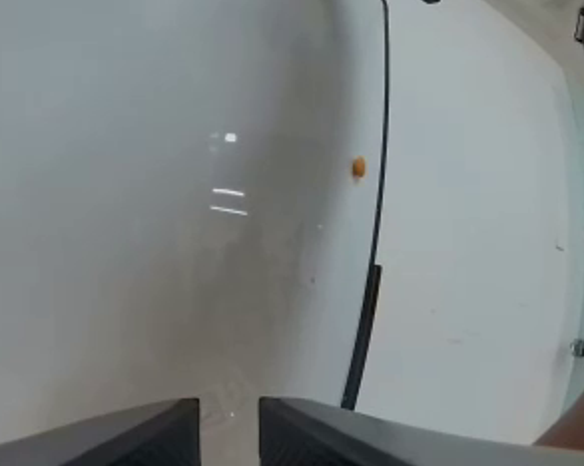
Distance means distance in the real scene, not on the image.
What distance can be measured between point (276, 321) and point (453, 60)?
1.18m

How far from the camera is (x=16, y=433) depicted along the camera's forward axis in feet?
0.32

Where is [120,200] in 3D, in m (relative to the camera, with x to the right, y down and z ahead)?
(-0.095, -0.020, 0.151)

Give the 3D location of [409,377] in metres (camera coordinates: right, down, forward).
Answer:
(0.359, 0.420, 0.826)

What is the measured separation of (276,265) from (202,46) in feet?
0.64

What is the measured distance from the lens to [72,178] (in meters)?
0.13

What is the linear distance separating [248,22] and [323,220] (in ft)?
0.72

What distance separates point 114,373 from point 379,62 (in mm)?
617

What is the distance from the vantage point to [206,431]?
0.708 feet

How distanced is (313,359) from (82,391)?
28.5cm

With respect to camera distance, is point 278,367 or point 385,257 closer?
point 278,367

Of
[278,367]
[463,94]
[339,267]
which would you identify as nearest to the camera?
[278,367]

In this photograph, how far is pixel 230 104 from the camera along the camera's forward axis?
21.9cm

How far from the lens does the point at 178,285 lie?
18.8 cm

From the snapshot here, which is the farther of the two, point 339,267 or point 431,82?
point 431,82

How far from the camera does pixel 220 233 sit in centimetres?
21.8

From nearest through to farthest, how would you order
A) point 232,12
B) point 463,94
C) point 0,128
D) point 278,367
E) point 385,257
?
1. point 0,128
2. point 232,12
3. point 278,367
4. point 385,257
5. point 463,94

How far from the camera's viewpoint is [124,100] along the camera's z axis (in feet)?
0.48

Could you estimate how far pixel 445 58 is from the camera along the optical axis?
3.211 feet

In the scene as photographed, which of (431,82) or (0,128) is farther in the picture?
(431,82)

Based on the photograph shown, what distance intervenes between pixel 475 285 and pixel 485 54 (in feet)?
2.97

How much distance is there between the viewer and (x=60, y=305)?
0.404 feet

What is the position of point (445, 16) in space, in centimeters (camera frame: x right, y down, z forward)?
(62.9, -84.9, 102.1)
